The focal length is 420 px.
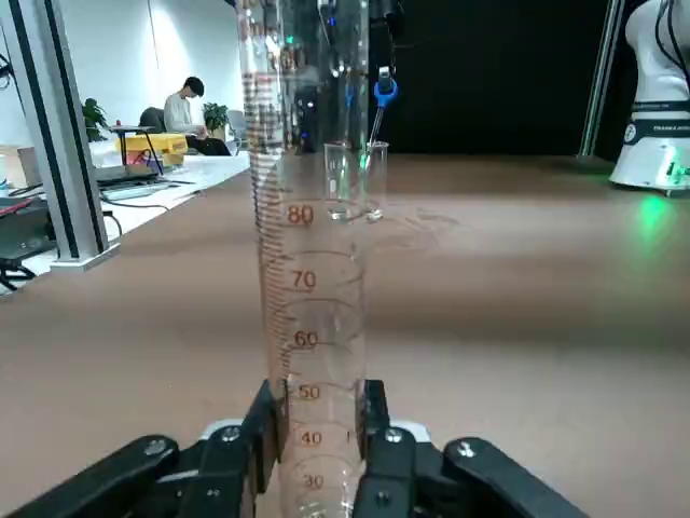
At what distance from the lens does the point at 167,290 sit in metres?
0.43

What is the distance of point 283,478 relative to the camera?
0.13 m

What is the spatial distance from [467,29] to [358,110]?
1610 millimetres

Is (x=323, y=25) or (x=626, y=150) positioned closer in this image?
(x=323, y=25)

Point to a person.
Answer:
[179,112]

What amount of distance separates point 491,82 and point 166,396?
1.56 metres

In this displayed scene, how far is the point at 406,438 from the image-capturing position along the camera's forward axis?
0.350 ft

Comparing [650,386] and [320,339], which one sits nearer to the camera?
[320,339]

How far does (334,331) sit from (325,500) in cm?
5.7

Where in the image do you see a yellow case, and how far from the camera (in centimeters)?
[152,147], 113.7 centimeters

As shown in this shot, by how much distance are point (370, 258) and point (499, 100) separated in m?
1.26

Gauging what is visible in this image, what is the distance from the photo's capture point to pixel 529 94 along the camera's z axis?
1.50 meters

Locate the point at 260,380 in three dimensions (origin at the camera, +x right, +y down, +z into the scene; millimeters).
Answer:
(-60, 80, 289)

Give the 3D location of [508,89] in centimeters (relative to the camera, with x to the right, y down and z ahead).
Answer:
(58.0, -63.2, 149.3)

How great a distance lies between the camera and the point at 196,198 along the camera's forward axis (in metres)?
0.85

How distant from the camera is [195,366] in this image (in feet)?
1.00

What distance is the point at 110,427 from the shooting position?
0.25m

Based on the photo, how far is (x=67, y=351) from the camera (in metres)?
0.32

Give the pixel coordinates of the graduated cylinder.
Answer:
[314,325]

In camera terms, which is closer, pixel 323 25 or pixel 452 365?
pixel 323 25
